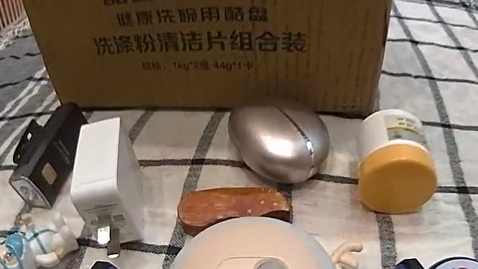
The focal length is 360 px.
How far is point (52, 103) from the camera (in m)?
0.27
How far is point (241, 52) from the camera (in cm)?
20.2
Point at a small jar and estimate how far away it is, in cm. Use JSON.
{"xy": [398, 168], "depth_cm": 15.6}
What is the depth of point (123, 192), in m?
0.15
